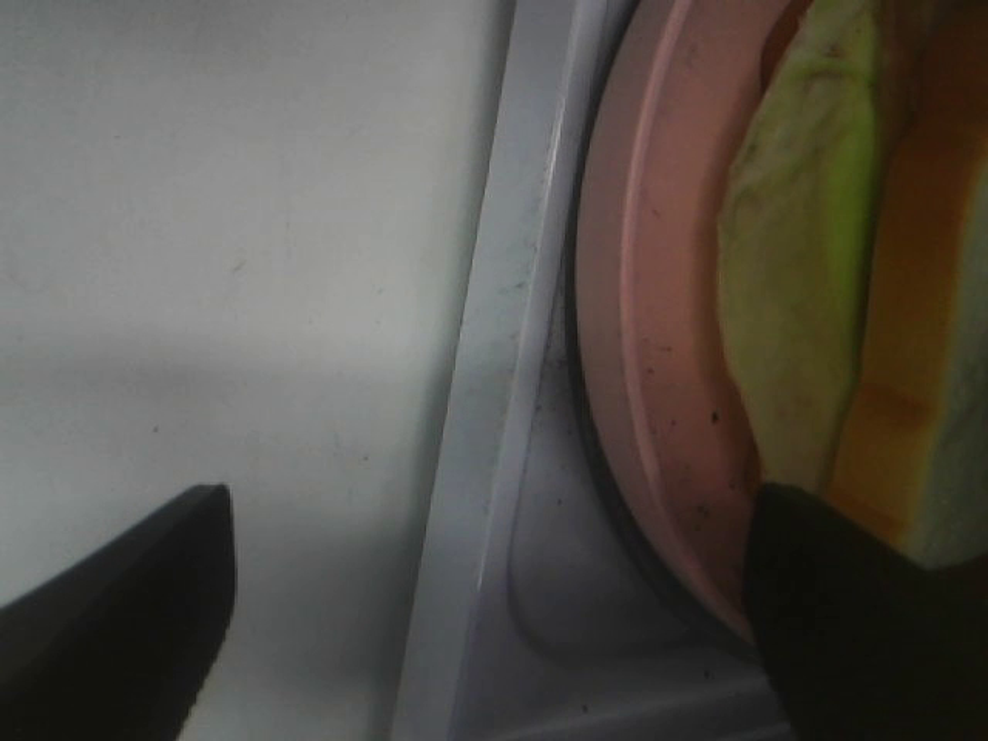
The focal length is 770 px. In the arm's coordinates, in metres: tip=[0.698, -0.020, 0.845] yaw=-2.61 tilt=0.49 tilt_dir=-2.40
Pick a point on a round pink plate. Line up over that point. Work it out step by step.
Round pink plate: at (684, 85)
Spot straight below the gripper: (312, 370)
Offset right in the picture ≈ 0.074 m
Offset up in the picture ≈ 0.073 m
Picture right, in the arm's axes = (cos(yaw), sin(yaw)) = (cos(-2.61), sin(-2.61)) = (-0.862, -0.507)
Picture up, in the arm's axes = (-sin(yaw), cos(yaw)) = (0.507, -0.862)
Move = offset right × picture right + offset up × picture up = 0.074 × (-0.862, -0.507) + 0.073 × (0.507, -0.862) = (-0.027, -0.100) m
Goal = tip + move = (0.698, -0.020) + (-0.027, -0.100) = (0.671, -0.120) m
Distance to move = √((-0.027)² + (-0.100)²) = 0.104 m
Lined up to begin with (within 0.02 m)? 0.104 ≥ 0.02, so no
